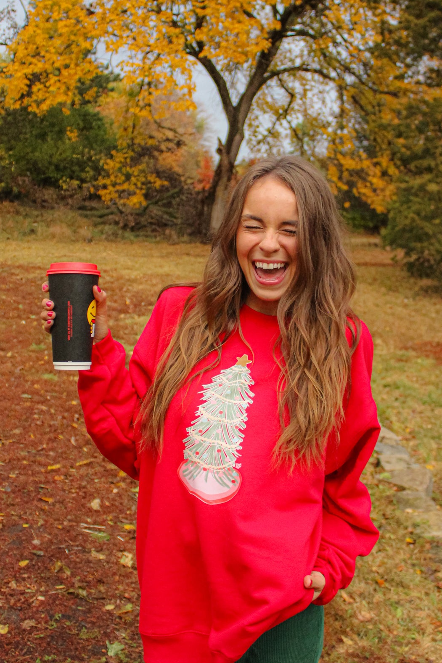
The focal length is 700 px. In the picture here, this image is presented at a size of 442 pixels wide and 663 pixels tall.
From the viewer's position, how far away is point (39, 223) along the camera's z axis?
1784 cm

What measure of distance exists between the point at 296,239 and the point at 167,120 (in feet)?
106

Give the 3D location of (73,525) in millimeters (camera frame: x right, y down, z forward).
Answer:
(-874, 1150, 4227)

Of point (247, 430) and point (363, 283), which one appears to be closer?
point (247, 430)

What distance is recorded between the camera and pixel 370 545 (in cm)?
176

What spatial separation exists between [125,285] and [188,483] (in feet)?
36.0

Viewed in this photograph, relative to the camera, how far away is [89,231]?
18.8 metres

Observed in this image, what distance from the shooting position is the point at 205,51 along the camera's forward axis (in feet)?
44.9

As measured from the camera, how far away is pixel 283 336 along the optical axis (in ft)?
5.61

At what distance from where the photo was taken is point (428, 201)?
538 inches

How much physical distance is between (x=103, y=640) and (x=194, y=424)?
2102 millimetres

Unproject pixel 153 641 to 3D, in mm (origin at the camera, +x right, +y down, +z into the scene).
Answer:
(-152, 694, 1614)

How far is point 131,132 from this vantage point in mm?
17323

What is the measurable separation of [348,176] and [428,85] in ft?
16.5

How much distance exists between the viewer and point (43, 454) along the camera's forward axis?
5.08m

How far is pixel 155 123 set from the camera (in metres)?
20.7

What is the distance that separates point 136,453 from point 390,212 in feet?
47.4

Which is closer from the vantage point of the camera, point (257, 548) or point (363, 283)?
point (257, 548)

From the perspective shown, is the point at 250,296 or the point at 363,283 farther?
the point at 363,283

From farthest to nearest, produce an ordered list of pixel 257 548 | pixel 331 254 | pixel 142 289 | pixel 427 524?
pixel 142 289
pixel 427 524
pixel 331 254
pixel 257 548

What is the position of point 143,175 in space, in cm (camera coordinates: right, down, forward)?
(-223, -447, 1988)

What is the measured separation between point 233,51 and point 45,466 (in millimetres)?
10901

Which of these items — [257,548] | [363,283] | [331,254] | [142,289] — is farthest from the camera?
[363,283]
